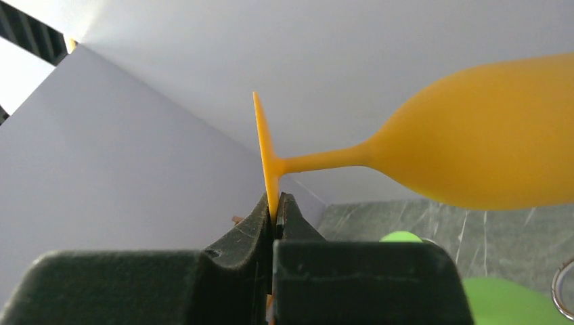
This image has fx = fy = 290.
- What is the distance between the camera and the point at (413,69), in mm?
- About 401 millimetres
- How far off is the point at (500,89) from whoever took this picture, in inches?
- About 4.7 inches
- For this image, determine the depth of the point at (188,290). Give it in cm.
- About 3.1 centimetres
